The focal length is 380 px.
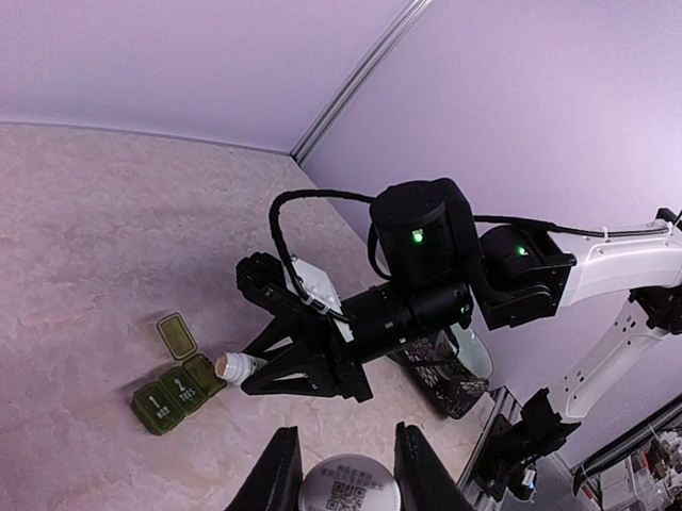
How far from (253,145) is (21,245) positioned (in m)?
0.594

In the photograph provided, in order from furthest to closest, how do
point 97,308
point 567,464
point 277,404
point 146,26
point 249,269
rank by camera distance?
point 567,464 > point 146,26 > point 277,404 > point 97,308 > point 249,269

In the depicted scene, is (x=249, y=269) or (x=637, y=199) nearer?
(x=249, y=269)

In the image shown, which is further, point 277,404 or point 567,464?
point 567,464

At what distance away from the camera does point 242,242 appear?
52.5cm

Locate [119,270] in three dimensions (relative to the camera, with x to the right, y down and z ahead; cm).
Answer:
(-23.5, 1.6, 35.1)

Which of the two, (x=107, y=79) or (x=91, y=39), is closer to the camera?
(x=91, y=39)

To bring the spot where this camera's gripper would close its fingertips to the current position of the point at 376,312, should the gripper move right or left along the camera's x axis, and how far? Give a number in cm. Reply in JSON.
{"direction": "right", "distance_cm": 2.6}

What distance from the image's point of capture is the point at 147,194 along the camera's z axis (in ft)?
1.509

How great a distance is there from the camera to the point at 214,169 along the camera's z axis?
2.018 ft

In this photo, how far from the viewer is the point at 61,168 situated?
0.377 m

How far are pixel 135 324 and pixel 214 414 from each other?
0.116 meters

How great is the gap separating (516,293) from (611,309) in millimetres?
517

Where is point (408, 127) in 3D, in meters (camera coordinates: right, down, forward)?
(0.147, -0.286, 0.794)

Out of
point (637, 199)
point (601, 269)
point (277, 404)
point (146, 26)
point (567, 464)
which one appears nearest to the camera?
point (601, 269)

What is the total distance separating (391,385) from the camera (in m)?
0.508

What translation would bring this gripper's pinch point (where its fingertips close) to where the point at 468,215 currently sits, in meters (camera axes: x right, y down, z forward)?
(0.089, -0.080, 0.163)

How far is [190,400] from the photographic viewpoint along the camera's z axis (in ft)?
0.928

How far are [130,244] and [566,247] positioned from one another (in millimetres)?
442

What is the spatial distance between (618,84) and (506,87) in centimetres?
23.6

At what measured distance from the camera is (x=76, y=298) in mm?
293

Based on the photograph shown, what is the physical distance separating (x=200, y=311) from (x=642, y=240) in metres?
0.455

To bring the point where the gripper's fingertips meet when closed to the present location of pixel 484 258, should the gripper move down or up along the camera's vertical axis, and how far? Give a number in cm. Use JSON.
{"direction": "up", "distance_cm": 4.9}

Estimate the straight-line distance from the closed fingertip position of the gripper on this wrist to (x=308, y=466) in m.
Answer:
0.288

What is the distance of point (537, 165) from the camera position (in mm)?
654

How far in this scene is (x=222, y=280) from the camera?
44.7 centimetres

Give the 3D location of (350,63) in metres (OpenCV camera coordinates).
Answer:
(0.018, -0.444, 0.791)
